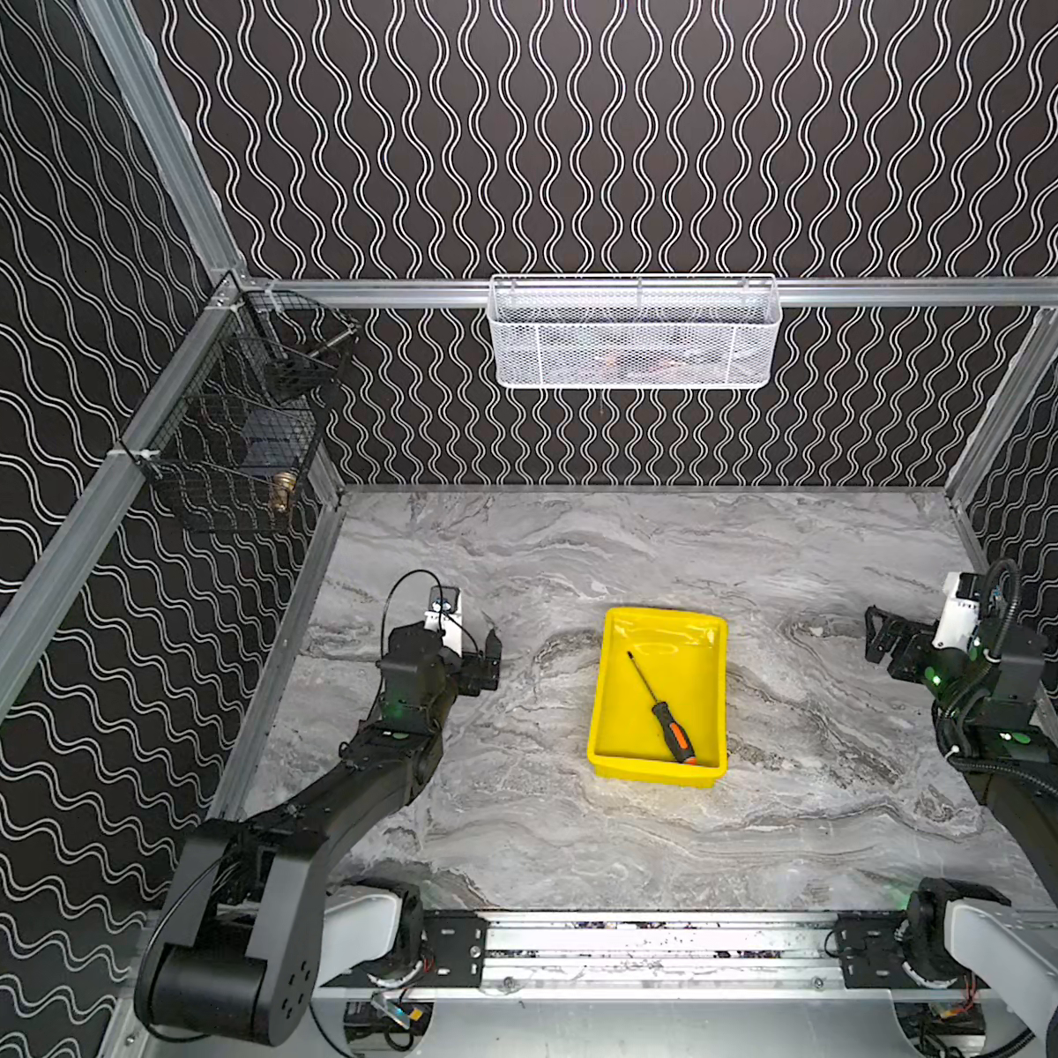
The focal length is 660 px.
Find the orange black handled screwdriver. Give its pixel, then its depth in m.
(678, 738), 0.893 m
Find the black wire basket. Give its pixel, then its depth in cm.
(234, 449), 95.4 cm
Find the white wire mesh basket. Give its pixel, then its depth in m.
(659, 332), 0.615 m
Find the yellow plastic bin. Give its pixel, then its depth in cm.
(683, 658), 100.7 cm
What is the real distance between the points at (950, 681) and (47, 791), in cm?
92.2
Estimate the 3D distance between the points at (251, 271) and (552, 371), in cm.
45.5
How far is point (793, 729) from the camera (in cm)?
93.7
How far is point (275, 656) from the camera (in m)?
1.070
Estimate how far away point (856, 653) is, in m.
1.019
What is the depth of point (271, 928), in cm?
42.4
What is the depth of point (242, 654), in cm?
98.5
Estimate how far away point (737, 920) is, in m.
0.795
